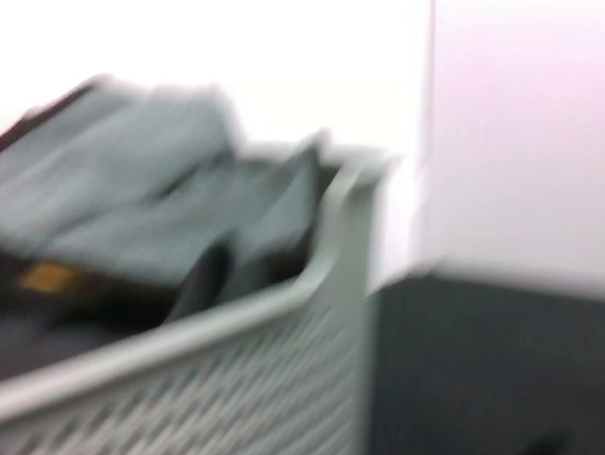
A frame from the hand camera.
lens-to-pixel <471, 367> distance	542 mm.
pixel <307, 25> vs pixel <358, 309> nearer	Pixel <358, 309>.
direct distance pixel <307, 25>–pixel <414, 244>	376 mm.
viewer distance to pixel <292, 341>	245 mm.
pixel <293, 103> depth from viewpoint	714 mm.
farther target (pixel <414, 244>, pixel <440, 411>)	Pixel <414, 244>.
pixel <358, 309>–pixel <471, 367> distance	293 mm.
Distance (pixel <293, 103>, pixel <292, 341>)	496 mm.
